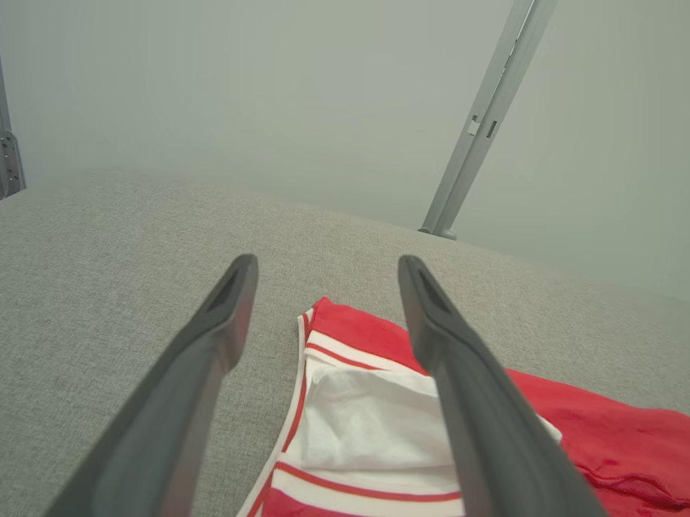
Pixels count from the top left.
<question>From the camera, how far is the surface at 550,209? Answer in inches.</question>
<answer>roughly 28.5 in</answer>
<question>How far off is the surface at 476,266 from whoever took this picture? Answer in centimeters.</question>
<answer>roughly 41.8 cm</answer>
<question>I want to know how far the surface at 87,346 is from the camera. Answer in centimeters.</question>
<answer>roughly 20.1 cm</answer>
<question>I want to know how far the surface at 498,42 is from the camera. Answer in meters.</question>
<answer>roughly 0.563 m</answer>
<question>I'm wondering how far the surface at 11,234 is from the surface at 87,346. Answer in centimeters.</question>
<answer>roughly 14.8 cm</answer>
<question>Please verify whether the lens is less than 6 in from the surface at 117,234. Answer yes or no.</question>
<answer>no</answer>
